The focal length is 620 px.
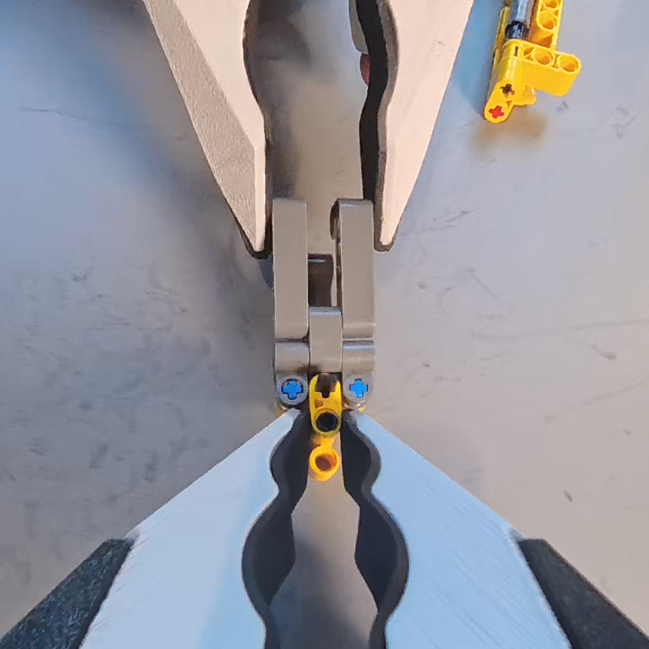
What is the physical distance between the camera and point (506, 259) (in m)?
0.19

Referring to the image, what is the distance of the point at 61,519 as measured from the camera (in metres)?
0.14

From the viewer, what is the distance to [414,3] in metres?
0.15

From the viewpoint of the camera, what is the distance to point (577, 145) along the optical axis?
0.21 metres

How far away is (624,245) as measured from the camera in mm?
199

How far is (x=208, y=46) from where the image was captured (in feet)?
0.46

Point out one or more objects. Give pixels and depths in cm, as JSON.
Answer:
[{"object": "small yellow connector", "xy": [325, 419], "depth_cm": 14.6}, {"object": "yellow brick assembly", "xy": [535, 19], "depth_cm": 21.6}]

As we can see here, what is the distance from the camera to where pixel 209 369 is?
0.17 m
